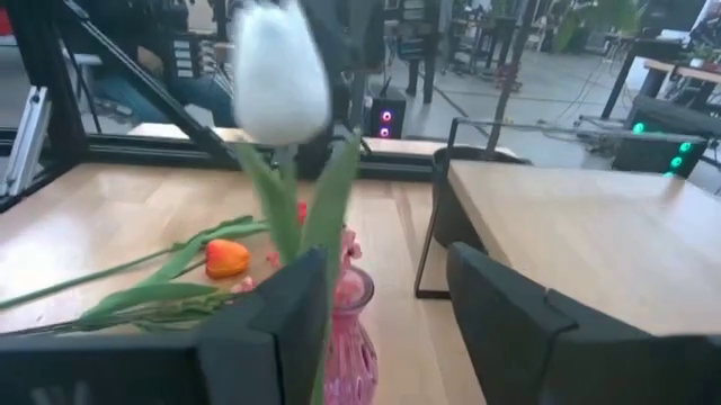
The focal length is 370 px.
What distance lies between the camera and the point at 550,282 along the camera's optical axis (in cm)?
17.2

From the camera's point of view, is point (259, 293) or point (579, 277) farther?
point (579, 277)

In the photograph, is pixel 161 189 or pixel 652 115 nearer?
pixel 161 189

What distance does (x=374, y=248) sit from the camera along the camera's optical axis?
42.3cm

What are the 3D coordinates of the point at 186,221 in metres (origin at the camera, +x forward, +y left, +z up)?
(0.432, 0.205, -0.024)

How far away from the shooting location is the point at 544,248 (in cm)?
19.7

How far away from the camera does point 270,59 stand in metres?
0.11

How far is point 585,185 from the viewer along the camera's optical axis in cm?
27.4

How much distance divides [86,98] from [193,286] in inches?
14.91

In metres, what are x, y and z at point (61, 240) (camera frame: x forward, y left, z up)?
(0.382, 0.314, -0.041)

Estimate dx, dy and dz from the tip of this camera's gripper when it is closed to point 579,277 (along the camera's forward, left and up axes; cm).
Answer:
(6.9, -9.7, -1.9)

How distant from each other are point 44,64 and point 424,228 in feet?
1.76

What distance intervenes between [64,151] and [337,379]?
0.53 meters

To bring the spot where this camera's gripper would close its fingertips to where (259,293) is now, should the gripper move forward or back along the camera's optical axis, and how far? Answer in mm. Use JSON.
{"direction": "back", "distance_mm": 37}

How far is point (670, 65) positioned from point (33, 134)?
12.864 ft

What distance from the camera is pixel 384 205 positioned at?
0.51 meters

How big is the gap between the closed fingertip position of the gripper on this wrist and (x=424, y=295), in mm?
266

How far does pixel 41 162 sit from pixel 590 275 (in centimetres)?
61.7

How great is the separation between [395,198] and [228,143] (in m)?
0.27

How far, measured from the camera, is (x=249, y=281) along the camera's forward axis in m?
0.32

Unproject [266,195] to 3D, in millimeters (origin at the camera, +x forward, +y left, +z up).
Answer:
(125, 32, 2)

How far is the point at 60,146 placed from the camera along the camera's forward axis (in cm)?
50.4

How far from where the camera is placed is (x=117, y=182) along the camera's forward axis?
495 millimetres

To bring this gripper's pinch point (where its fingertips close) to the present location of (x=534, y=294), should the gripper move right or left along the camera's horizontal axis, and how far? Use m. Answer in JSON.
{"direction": "right", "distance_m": 0.025}

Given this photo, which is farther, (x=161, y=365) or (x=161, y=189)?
(x=161, y=189)

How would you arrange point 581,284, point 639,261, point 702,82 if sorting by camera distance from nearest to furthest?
point 581,284
point 639,261
point 702,82

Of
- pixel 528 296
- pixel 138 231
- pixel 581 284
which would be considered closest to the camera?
pixel 528 296
